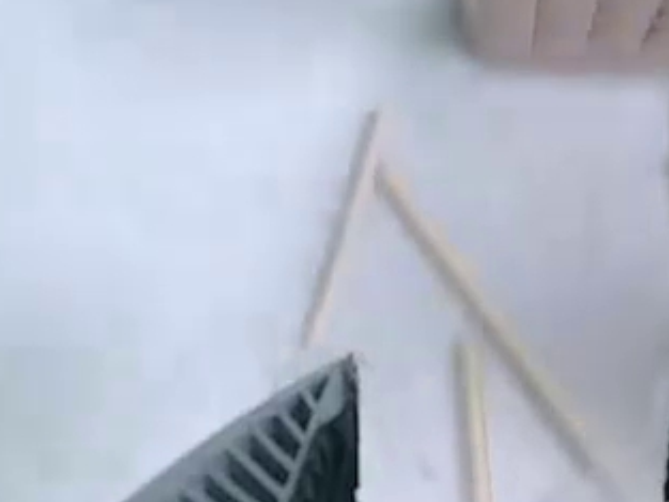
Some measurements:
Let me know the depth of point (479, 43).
roughly 26.7 centimetres

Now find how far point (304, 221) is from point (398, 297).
roughly 3.5 centimetres

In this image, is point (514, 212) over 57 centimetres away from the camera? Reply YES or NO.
NO

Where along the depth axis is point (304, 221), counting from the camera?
roughly 27.7 centimetres

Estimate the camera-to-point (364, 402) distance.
roughly 27.7 centimetres

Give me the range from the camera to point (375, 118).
roughly 27.3 centimetres

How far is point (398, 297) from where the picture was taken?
roughly 27.5 centimetres

